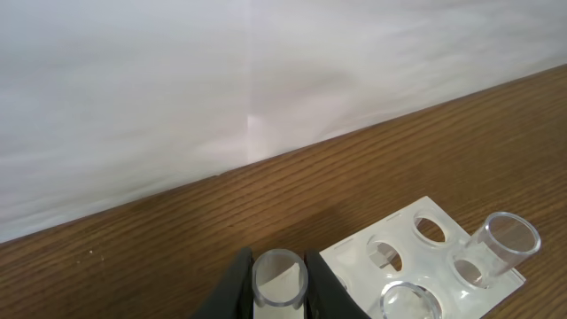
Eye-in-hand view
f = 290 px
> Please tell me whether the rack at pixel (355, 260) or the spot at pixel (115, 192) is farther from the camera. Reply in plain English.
Measured from the camera, the farther of the rack at pixel (355, 260) and the spot at pixel (115, 192) is the spot at pixel (115, 192).
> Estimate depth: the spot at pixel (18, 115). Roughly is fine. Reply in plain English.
Relative to the camera, the spot at pixel (18, 115) sits at a depth of 17 centimeters.
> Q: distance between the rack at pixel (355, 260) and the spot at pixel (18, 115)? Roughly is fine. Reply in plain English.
A string stretched from the rack at pixel (355, 260) to the spot at pixel (18, 115) would measure 21 centimeters.
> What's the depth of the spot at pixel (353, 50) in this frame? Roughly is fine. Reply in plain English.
The spot at pixel (353, 50) is at a depth of 25 centimeters.
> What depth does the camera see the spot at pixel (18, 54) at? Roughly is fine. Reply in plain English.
The spot at pixel (18, 54) sits 15 centimeters from the camera.
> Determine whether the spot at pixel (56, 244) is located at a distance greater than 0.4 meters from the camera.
No.
